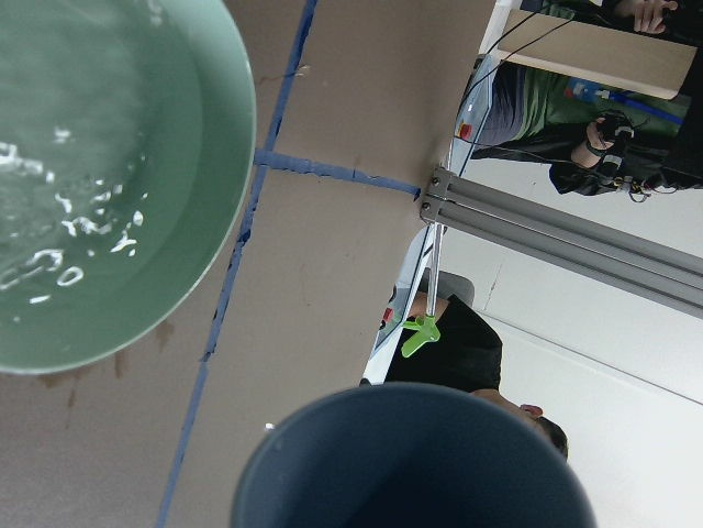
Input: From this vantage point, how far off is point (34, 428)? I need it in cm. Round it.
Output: It's about 21 centimeters away.
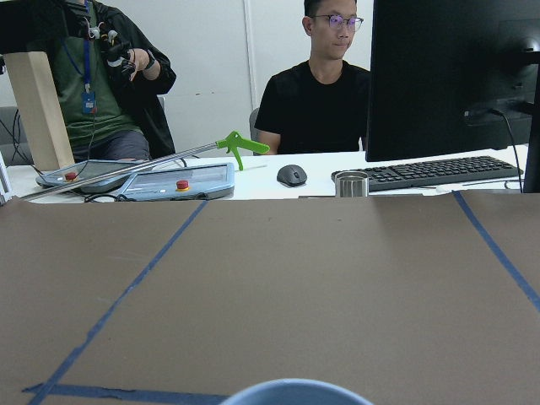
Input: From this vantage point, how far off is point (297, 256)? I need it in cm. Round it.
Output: It's about 46 centimeters away.
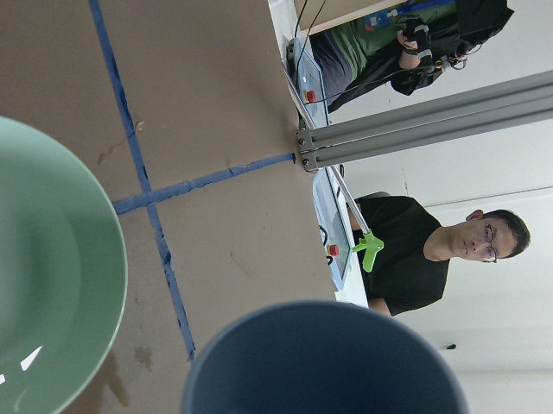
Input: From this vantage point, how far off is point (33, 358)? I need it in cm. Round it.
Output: It's about 18 centimeters away.
